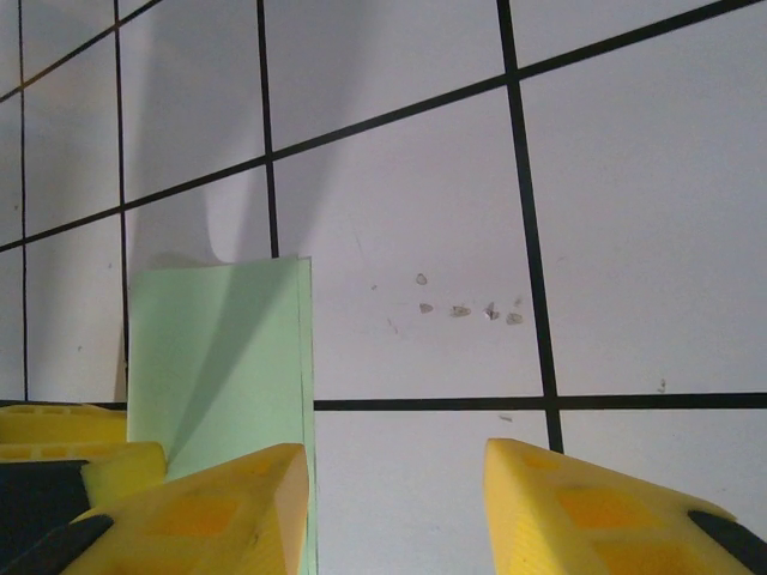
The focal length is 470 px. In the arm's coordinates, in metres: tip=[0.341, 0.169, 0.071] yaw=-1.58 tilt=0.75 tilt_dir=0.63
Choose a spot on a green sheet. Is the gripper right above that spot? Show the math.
Green sheet: pixel (219, 383)
Spot straight below the gripper: (487, 421)
Offset right in the image ≈ -0.116 m
Offset up in the image ≈ 0.010 m
Image right, in the arm's axes = (cos(yaw), sin(yaw)) = (cos(-1.58), sin(-1.58)) = (-0.009, -1.000)
Image up, in the arm's axes = (-sin(yaw), cos(yaw)) = (1.000, -0.009)
Move = offset right × image right + offset up × image up = -0.116 × (-0.009, -1.000) + 0.010 × (1.000, -0.009) = (0.011, 0.116) m
New position = tip + move = (0.341, 0.169) + (0.011, 0.116) = (0.352, 0.285) m
Distance to move = √(0.011² + 0.116²) = 0.117 m
Lined up (within 0.02 m)? 0.117 ≥ 0.02, so no
